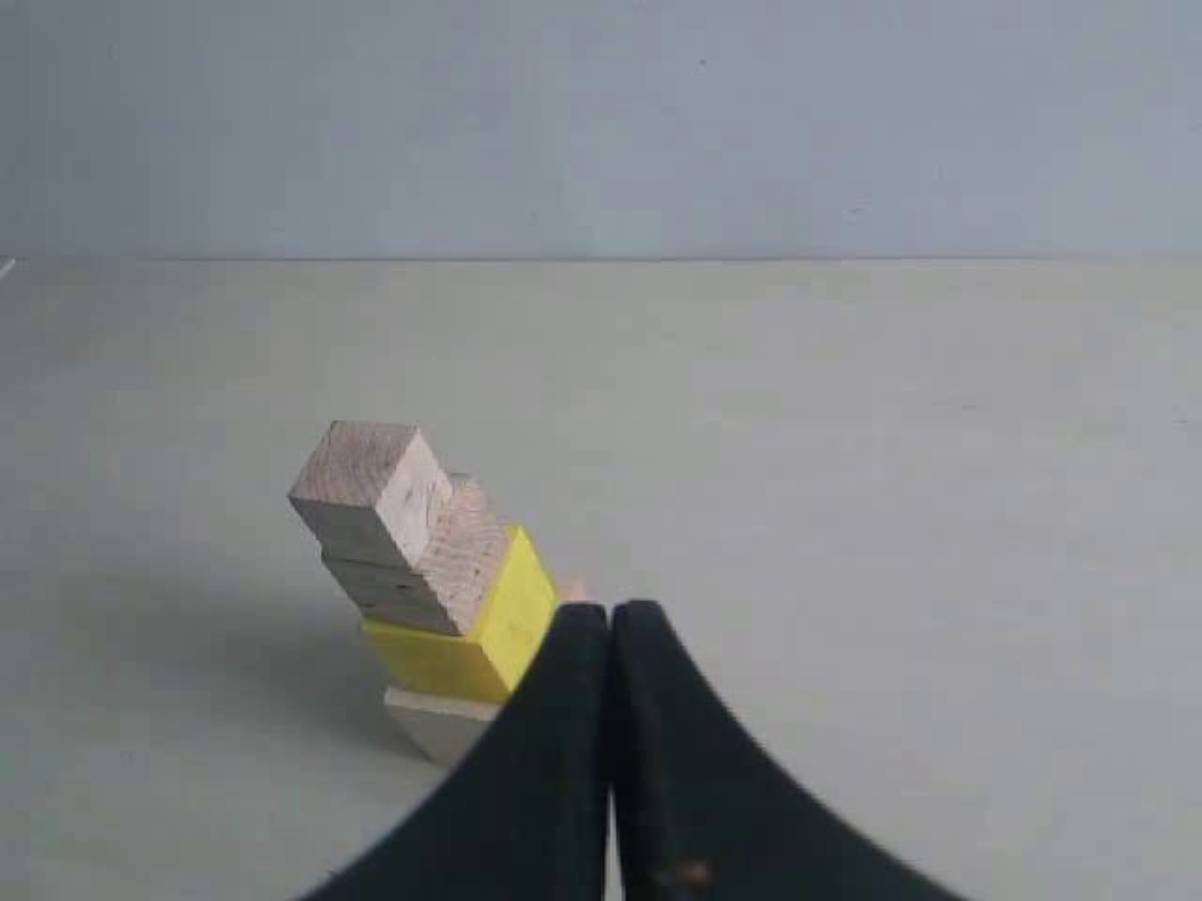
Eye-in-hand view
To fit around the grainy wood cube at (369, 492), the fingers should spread 53 mm.
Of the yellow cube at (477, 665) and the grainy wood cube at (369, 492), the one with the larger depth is the yellow cube.
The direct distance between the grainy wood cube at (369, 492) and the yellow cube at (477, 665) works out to 110 mm.
